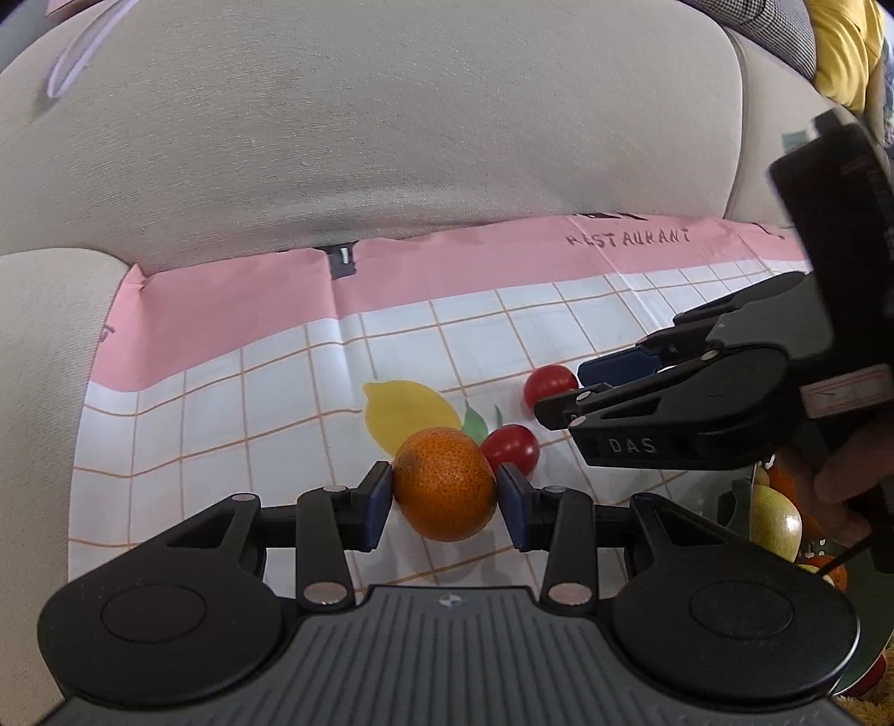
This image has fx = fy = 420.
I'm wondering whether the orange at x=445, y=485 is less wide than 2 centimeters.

Nope.

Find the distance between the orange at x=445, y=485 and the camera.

13.6 centimeters.

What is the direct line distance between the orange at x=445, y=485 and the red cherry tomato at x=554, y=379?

11.8 centimeters.

